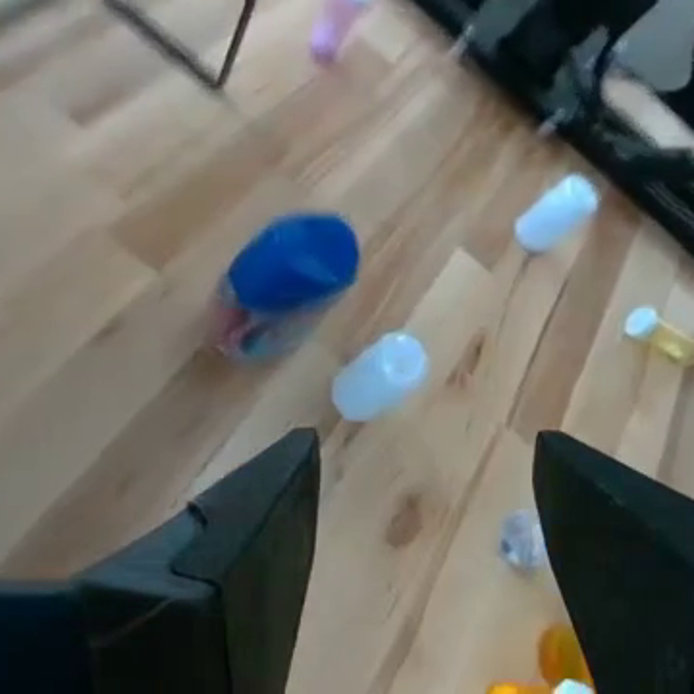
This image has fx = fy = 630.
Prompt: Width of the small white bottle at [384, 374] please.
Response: roughly 3.4 cm

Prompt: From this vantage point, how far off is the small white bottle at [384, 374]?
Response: roughly 32.3 cm

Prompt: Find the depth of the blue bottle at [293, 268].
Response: roughly 28.2 cm

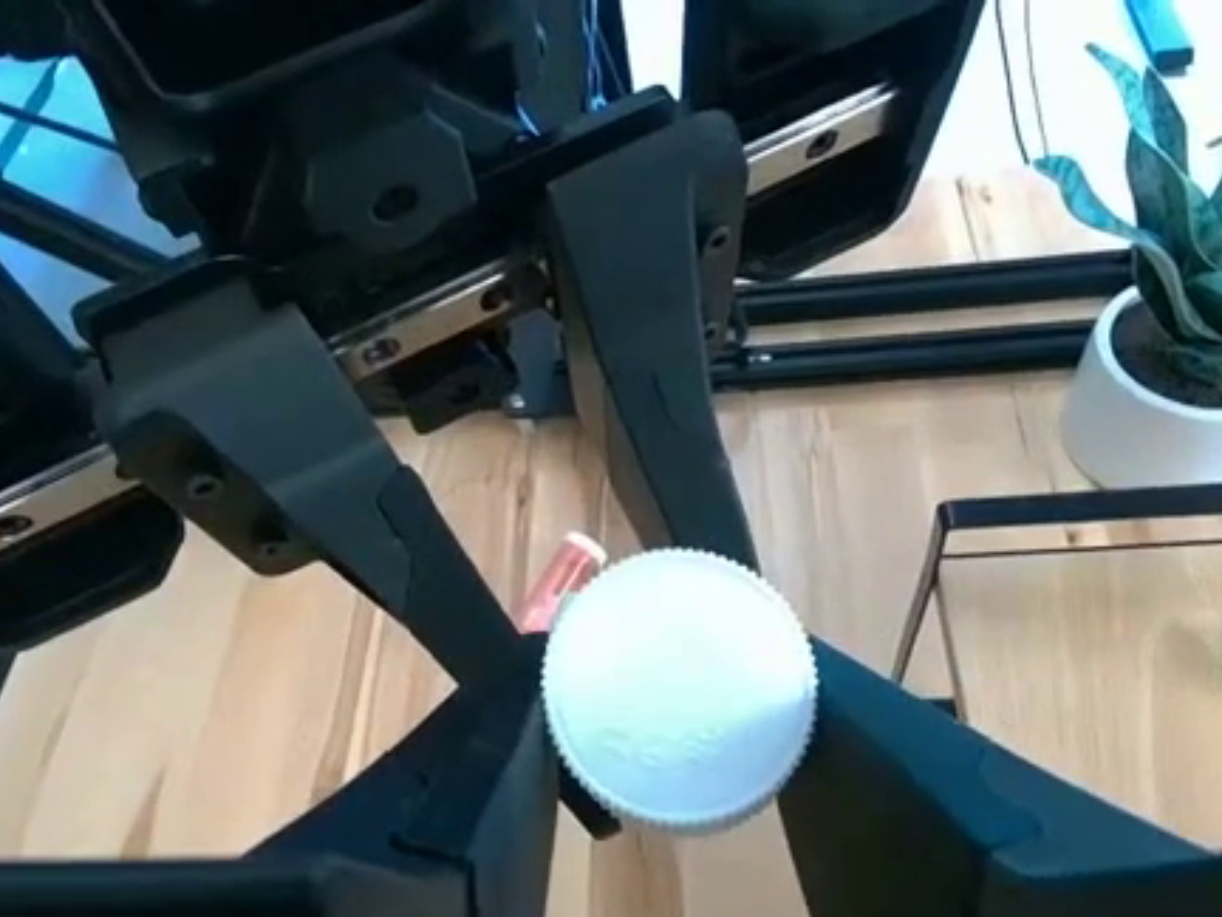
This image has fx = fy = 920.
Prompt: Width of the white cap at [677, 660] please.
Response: roughly 2.6 cm

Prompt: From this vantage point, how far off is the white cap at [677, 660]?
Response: roughly 9.1 cm

